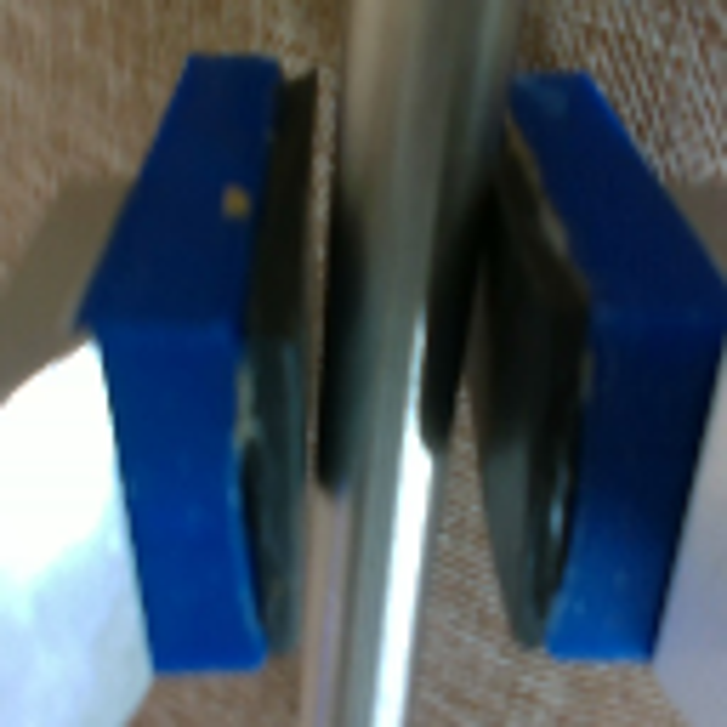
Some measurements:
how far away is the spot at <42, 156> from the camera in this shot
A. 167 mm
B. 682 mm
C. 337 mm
C

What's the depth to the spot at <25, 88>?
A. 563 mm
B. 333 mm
B

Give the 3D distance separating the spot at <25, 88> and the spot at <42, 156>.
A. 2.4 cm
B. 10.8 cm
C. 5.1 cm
A

